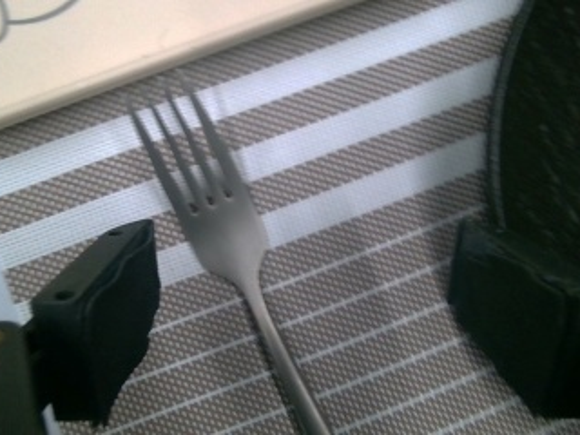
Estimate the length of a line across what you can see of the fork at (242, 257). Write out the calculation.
Physical span ≈ 1.9 cm
Edges: (212, 272), (266, 247)
Apparent span = √((266 - 212)² + (272 - 247)²) = 60 px
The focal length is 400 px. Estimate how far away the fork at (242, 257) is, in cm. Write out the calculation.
Distance from the camera = focal length × physical span / apparent span = 400 × 1.9 / 60 = 12.7 cm
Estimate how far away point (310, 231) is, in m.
0.129
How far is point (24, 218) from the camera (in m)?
0.125
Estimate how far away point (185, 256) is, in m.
0.127
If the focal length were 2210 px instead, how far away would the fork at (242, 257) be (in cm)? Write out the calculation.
Distance from the camera = focal length × physical span / apparent span = 2210 × 1.9 / 60 = 70.0 cm
